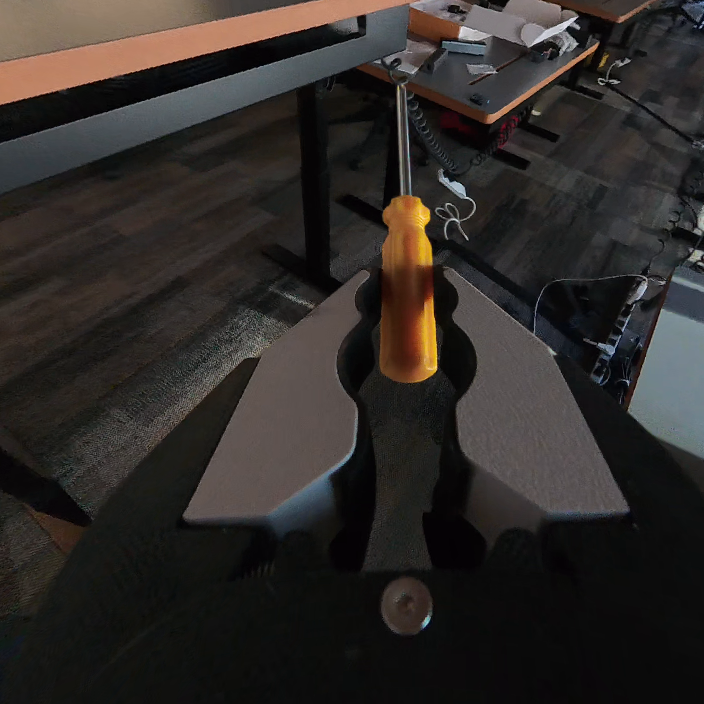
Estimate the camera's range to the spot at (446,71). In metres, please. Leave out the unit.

1.403

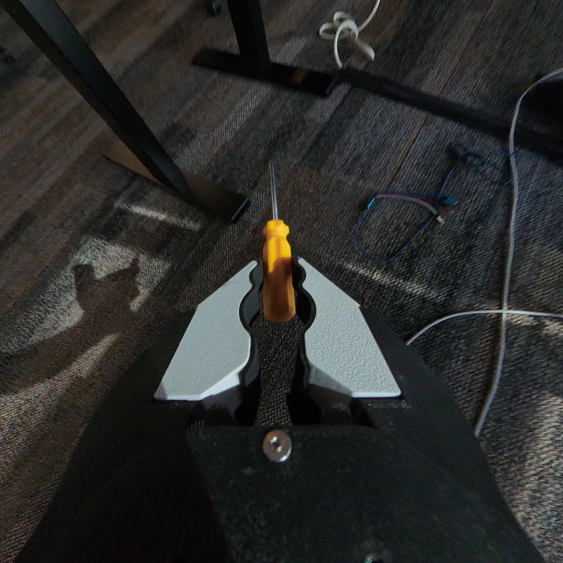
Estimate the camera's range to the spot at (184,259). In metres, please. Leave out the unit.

0.618

